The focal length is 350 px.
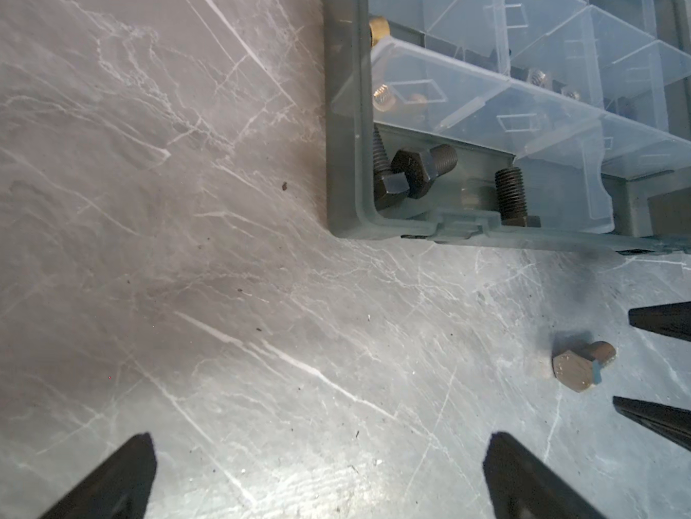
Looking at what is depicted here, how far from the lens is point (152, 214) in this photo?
0.145 m

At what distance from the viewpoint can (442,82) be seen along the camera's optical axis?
16.2 cm

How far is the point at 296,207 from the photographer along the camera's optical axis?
0.176 m

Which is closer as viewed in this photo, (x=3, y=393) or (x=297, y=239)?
(x=3, y=393)

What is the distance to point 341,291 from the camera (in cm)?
18.3

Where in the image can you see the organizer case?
(342, 114)

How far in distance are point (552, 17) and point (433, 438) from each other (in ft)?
0.792

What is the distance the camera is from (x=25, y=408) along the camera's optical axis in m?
0.119

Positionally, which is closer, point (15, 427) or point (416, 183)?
point (15, 427)

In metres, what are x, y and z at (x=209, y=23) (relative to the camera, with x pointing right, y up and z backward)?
(-0.067, 0.108, -0.165)

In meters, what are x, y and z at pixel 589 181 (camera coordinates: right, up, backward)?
(0.137, 0.041, -0.206)

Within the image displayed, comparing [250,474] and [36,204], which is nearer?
[36,204]

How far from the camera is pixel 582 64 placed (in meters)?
0.210

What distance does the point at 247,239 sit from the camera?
0.534 feet

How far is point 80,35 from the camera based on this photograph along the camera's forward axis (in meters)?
0.139

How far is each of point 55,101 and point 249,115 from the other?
79 mm

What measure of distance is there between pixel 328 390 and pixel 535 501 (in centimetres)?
10.7

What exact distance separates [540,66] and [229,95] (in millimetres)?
211
